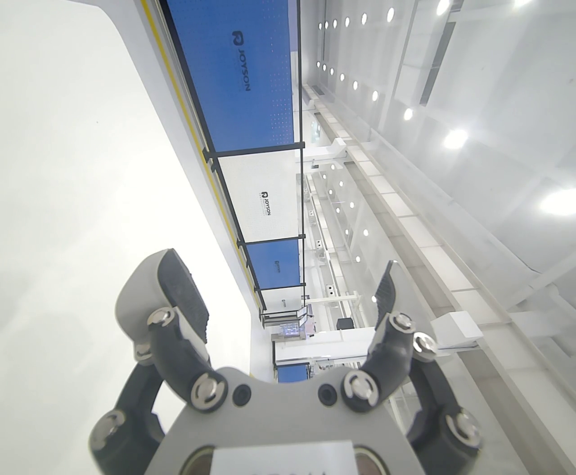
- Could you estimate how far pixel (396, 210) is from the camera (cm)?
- Around 434.8 cm
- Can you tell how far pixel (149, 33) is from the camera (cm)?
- Around 132.3 cm
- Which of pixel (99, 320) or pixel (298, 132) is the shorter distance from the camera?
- Pixel (99, 320)
